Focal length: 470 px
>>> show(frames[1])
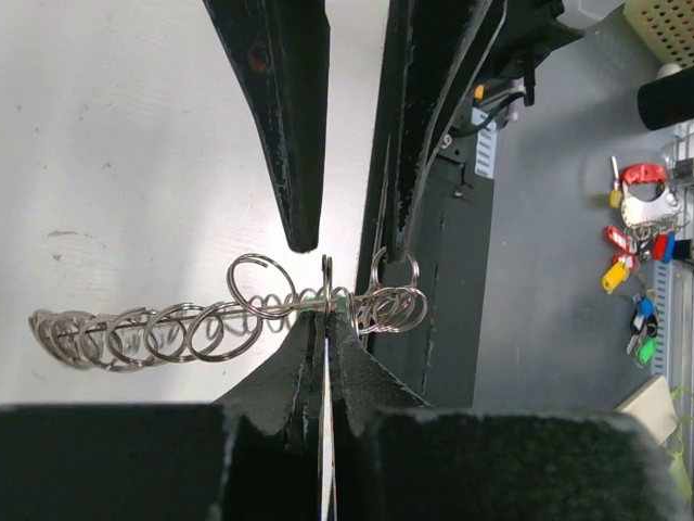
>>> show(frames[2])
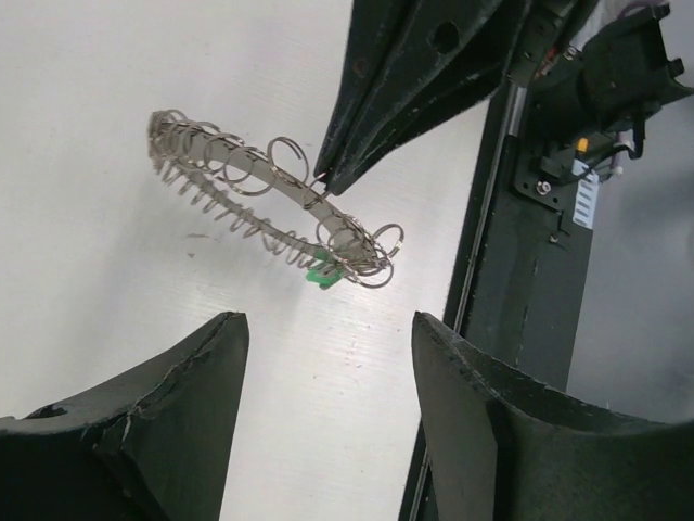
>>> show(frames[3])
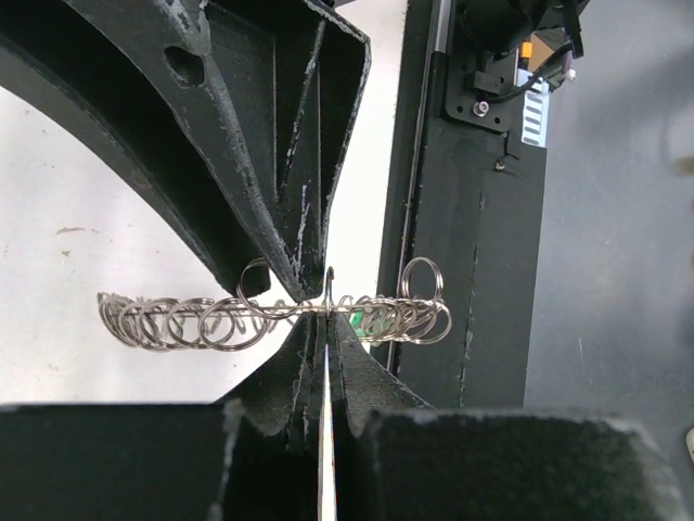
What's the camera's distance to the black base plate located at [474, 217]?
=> 42.8 cm
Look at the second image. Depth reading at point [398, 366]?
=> 42.1 cm
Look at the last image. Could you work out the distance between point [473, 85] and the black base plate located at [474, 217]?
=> 11.7 cm
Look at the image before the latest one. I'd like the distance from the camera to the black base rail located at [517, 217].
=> 49.0 cm
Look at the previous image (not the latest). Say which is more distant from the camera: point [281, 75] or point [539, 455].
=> point [281, 75]
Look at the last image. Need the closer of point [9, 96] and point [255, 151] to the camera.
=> point [255, 151]
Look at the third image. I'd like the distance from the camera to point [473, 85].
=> 42.2 cm
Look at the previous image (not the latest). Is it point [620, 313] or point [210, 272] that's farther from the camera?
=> point [620, 313]
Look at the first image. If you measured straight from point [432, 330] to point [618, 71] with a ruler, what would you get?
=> 49.0 cm
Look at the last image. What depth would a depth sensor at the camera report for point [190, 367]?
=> 33.9 cm
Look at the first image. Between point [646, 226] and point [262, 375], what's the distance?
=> 71.7 cm
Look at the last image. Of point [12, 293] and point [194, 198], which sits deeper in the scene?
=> point [12, 293]
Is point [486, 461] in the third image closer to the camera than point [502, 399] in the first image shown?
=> yes
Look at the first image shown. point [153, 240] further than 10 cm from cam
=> yes
